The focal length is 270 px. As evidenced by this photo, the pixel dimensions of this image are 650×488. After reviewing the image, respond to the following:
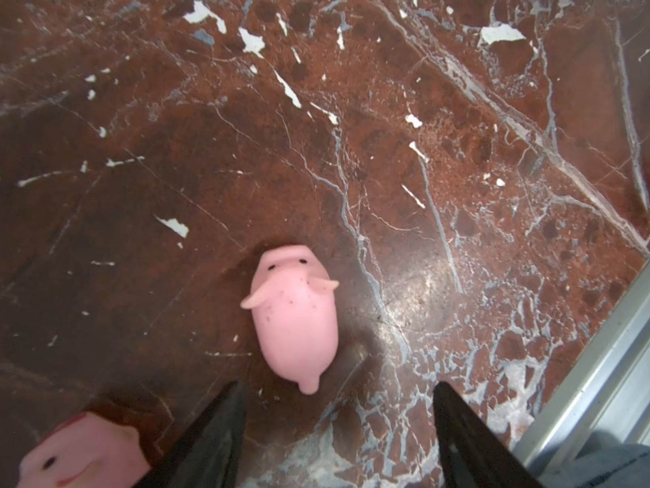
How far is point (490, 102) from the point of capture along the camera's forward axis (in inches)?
5.54

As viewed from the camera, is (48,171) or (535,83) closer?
(48,171)

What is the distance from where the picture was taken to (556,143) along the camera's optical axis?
14.5cm

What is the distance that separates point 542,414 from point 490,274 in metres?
0.073

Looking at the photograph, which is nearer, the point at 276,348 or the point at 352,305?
the point at 276,348

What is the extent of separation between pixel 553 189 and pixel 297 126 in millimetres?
142

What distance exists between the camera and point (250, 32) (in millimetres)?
126

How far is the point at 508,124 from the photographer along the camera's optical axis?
0.141 meters

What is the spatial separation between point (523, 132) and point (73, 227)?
8.40 inches

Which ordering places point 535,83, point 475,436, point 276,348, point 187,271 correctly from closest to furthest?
point 475,436
point 276,348
point 187,271
point 535,83

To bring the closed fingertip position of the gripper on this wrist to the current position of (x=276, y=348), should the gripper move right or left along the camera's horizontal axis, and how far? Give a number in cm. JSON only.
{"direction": "left", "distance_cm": 2.2}

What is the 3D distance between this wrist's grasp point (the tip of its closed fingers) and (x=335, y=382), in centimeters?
2.8

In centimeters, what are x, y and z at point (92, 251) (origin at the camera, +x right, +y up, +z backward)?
(-8.9, -0.3, -11.3)

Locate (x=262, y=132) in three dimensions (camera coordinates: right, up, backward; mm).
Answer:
(-27, 46, -124)

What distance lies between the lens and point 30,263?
0.110 meters

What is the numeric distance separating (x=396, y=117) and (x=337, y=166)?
39 mm

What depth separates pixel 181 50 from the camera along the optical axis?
0.121 meters

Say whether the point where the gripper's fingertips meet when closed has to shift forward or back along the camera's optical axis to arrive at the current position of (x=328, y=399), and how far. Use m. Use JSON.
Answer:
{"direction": "forward", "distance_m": 0.027}

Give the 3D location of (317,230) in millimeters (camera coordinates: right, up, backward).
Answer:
(-3, 6, -125)

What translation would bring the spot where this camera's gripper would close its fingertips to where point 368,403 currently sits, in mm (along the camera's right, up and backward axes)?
(15, -17, -29)

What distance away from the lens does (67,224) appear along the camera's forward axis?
0.368ft

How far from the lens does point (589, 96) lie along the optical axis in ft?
0.492

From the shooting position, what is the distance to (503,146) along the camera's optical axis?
0.140 m

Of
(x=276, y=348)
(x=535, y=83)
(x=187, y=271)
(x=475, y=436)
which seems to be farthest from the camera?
(x=535, y=83)

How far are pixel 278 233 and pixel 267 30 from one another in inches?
3.43

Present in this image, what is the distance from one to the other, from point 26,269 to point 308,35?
0.476ft
